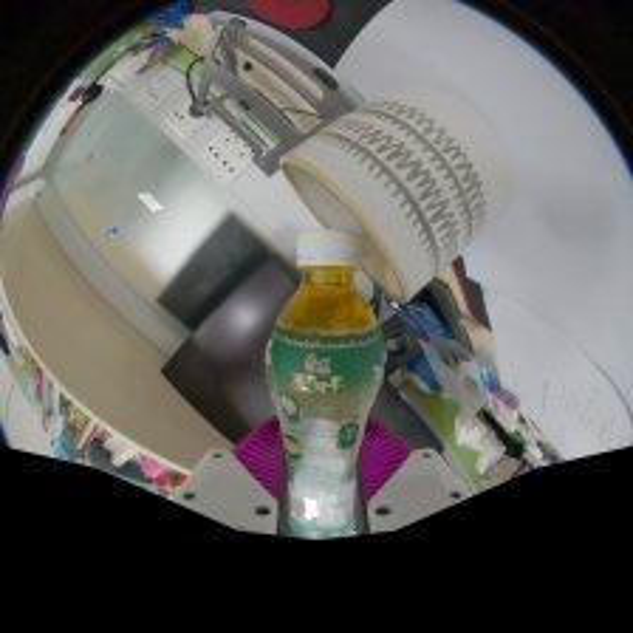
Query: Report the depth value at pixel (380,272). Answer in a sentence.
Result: Along the camera's viewing axis, pixel (380,272) is 13.4cm out.
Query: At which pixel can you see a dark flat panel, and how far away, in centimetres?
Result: (227,354), 39.5cm
